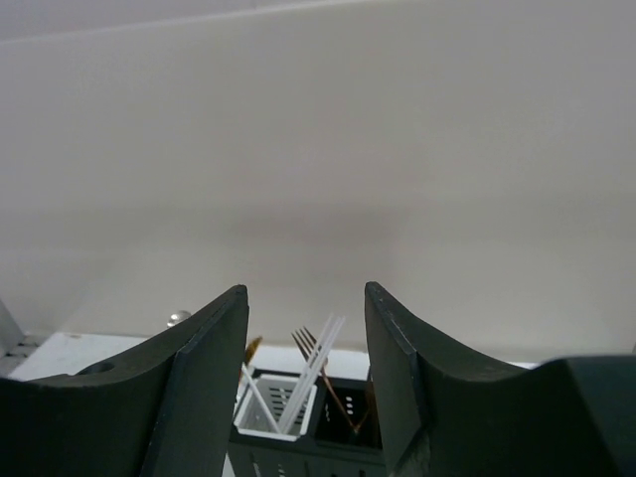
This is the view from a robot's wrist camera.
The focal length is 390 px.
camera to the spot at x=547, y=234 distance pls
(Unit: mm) 551
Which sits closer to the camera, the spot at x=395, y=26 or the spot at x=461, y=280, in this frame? spot at x=395, y=26
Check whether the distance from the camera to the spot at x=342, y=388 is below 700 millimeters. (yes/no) Yes.
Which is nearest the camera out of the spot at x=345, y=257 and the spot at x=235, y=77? spot at x=235, y=77
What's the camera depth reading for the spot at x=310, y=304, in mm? 682
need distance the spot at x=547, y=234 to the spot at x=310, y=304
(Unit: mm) 381
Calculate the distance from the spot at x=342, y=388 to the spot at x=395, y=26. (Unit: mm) 437
